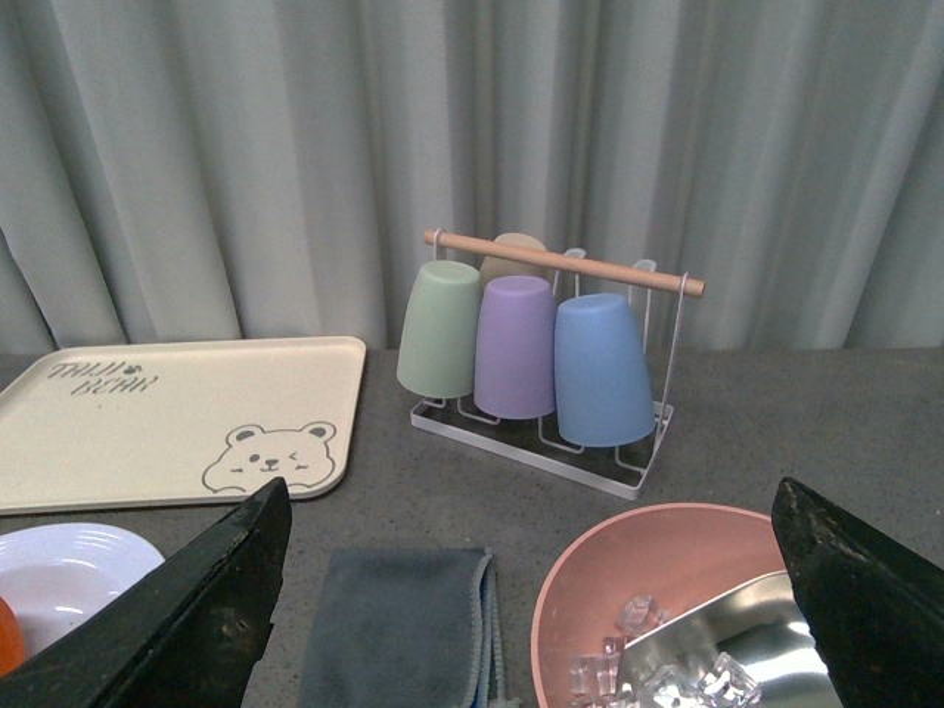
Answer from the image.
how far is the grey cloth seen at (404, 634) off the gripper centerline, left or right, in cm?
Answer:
left by 5
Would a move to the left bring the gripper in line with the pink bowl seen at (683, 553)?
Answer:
No.
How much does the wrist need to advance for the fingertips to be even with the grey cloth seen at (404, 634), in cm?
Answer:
17
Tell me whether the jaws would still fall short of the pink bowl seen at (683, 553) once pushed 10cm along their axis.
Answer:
Yes.
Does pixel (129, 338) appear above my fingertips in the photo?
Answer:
Yes.
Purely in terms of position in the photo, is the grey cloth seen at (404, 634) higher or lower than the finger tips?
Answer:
Lower.
